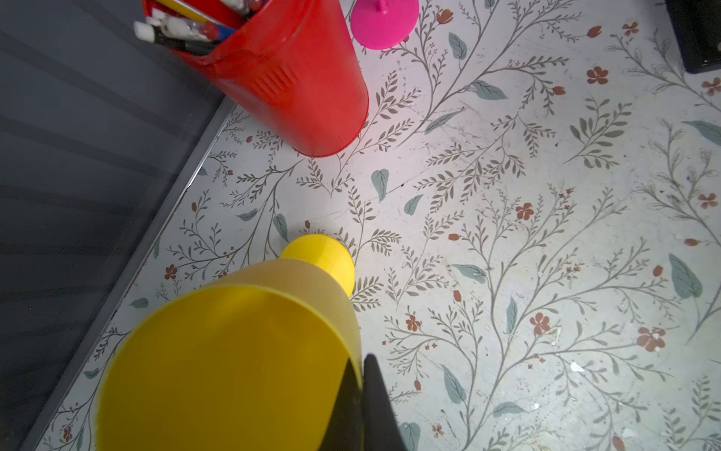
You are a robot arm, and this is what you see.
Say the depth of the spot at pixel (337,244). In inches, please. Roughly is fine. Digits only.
9
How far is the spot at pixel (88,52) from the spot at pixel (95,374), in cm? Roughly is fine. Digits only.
35
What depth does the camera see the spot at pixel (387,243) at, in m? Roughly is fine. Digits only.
0.25
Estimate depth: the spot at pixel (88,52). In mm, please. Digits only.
222
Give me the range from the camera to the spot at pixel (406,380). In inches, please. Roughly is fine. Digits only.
9
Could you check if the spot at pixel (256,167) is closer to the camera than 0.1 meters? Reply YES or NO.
NO.
